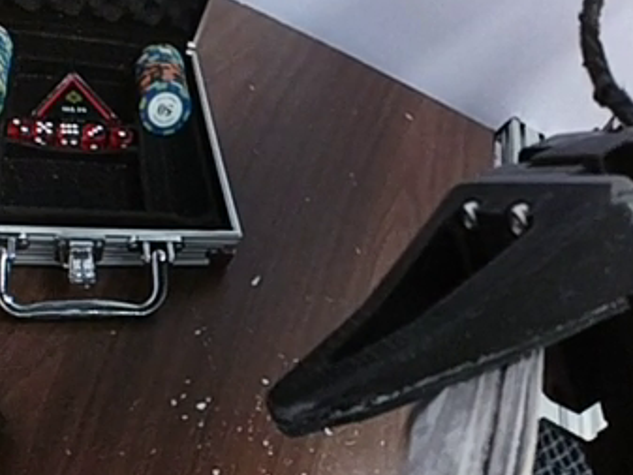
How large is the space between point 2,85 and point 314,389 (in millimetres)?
377

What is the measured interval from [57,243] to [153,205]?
8.0cm

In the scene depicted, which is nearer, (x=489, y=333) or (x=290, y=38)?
(x=489, y=333)

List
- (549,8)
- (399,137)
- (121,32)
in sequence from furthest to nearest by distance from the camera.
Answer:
(549,8) → (399,137) → (121,32)

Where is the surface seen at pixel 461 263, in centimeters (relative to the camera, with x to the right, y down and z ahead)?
(3.4, 0.6, 14.5)

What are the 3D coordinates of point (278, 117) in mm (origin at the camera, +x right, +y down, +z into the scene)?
(-34, -106, 554)

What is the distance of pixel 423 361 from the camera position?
0.108m

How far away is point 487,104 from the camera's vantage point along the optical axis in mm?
738

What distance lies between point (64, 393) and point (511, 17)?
0.604 meters

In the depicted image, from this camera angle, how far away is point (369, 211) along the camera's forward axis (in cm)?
51.6

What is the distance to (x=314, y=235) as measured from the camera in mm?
470

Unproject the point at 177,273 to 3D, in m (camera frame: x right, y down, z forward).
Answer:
(-0.089, 0.023, 0.398)

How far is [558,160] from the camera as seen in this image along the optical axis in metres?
0.144

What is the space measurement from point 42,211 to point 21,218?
0.013 meters

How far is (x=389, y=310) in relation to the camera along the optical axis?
13.6cm

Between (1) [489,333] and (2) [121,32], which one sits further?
(2) [121,32]

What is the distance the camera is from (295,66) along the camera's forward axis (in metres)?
0.625

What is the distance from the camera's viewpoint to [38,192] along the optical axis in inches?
15.25

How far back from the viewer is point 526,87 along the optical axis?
71.7cm

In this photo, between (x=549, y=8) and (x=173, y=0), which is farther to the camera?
(x=549, y=8)

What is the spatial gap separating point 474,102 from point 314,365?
0.669 meters

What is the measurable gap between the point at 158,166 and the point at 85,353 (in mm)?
161

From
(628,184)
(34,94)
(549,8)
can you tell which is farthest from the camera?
(549,8)
